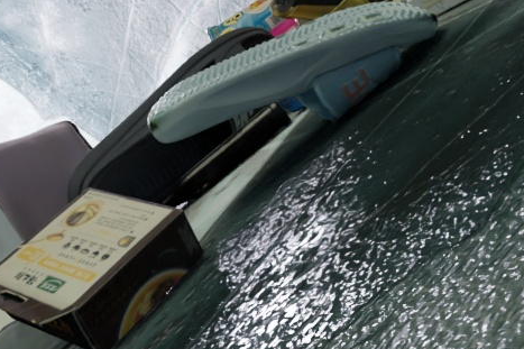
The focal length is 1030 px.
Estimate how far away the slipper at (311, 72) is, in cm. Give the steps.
Edge pixels: (157, 140), (437, 19)
Real span across the line of sight ~ 23.5 cm
Apparent span = sqrt((437 - 157)**2 + (140 - 19)**2) = 305 px
Distance = focal length * real span / apparent span = 1030 * 23.5 / 305 = 79.4 cm
